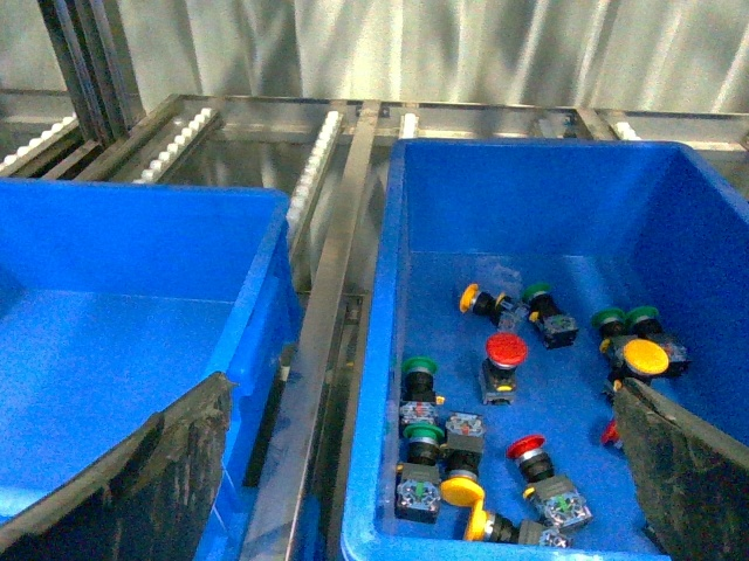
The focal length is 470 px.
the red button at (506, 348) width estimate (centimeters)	4.1
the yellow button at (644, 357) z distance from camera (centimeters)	46.7
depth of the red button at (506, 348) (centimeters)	47.3
